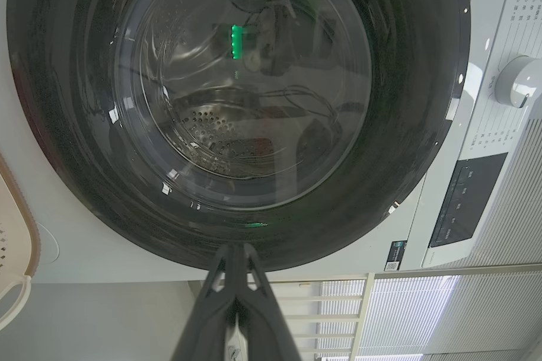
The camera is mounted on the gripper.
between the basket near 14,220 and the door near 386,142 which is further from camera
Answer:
It would be the basket.
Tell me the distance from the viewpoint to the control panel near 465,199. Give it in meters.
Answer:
That's 0.426 m.
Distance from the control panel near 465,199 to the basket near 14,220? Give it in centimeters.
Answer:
68.0 cm
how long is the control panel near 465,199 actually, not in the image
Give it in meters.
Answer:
It comes to about 0.148 m.
